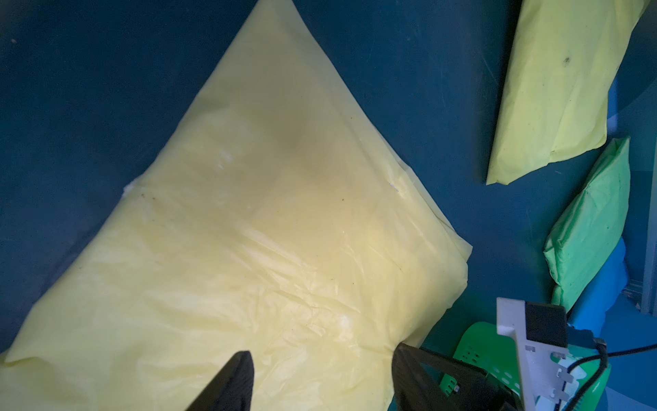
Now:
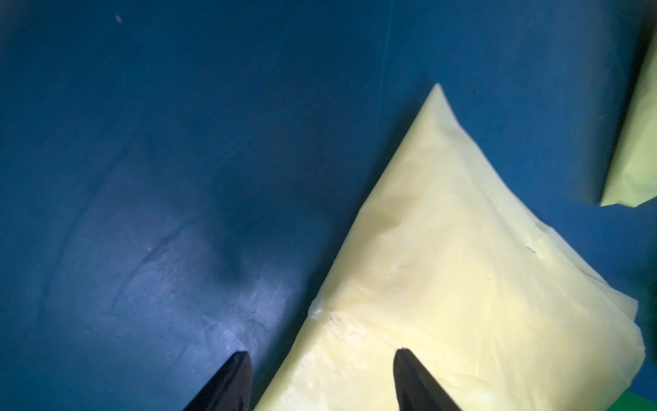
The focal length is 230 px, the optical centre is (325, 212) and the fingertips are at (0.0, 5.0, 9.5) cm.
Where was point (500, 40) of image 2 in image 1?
[384, 51]
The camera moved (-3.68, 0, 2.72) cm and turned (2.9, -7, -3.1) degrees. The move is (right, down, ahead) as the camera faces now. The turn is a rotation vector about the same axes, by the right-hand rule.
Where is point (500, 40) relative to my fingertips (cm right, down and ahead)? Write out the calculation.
In image 1: (384, 51)
Lens distortion: small
Without the rotation = (384, 51) rotated by (-2.9, 7, 3.1) degrees = (421, 66)
Disparity in x = 421 − 500 = -79 px
Pixels from centre = 421 − 325 = 96 px
Depth = (focal length × move right − pixels from centre × move ahead) ÷ disparity = (230 × (-3.68) − 96 × 2.72) ÷ (-79) = (-846.4 − 261.12) ÷ (-79) = -1107.52 ÷ (-79) = 14.0 cm
Right of the camera ≈ 10.7 cm
Down from the camera ≈ -9.8 cm
From the fingertips = (right, down, depth) − fingertips = (10.7, -9.8, 14.0) − (0.0, 5.0, 9.5) = (10.7, -14.8, 4.5) cm
Between the fingers? no
